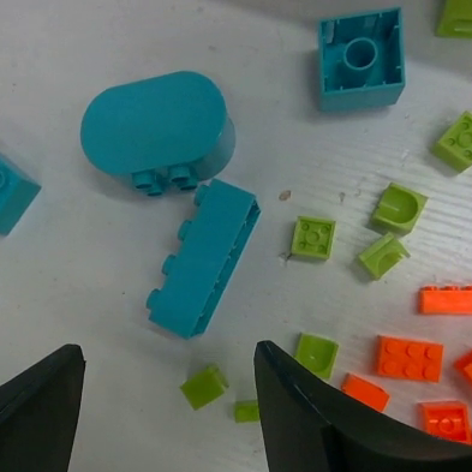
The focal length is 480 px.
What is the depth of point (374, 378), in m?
0.20
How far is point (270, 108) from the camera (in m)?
0.21
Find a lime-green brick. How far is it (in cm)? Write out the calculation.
Location: (315, 353)
Endpoints: (296, 350), (334, 361)
Span in pixels = √((334 - 296)² + (361 - 350)²) = 40 px
True span ≈ 1.6 cm
Distance = focal length · true span / span in pixels = 480 · 1.6 / 40 = 19.2 cm
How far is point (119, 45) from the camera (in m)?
0.23
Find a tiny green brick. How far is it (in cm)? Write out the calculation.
Location: (315, 233)
Endpoints: (293, 235), (332, 240)
Span in pixels = √((332 - 293)² + (240 - 235)²) = 39 px
True span ≈ 1.6 cm
Distance = focal length · true span / span in pixels = 480 · 1.6 / 39 = 19.7 cm
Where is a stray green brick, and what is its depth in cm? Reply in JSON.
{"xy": [464, 143], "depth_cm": 18.6}
